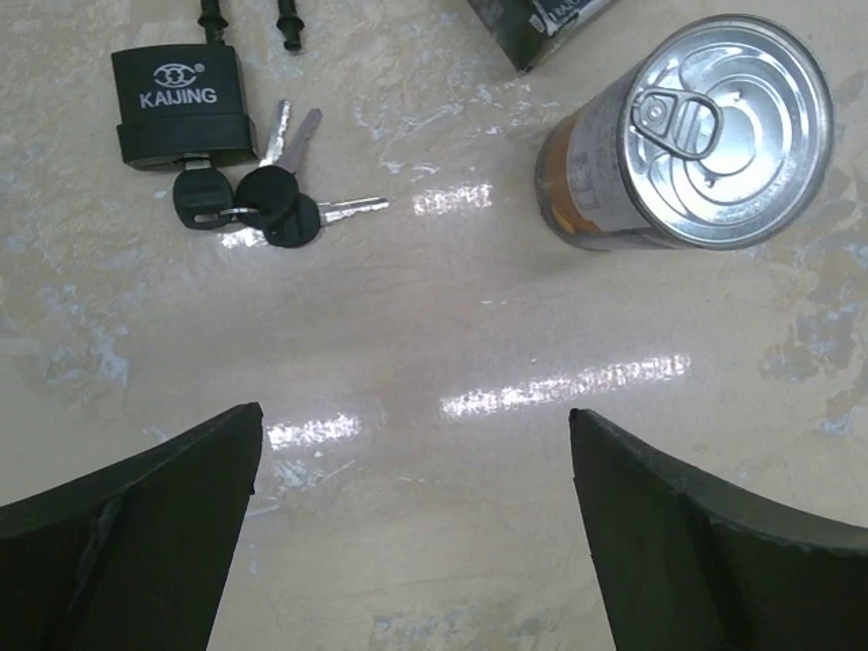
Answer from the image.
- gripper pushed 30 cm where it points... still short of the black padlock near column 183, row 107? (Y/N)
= N
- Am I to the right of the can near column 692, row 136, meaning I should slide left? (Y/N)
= N
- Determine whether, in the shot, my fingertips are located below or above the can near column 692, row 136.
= below
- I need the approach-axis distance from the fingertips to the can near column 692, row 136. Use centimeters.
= 8.2
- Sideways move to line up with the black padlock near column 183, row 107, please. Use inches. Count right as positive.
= -4.1
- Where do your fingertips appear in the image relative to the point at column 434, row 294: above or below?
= below
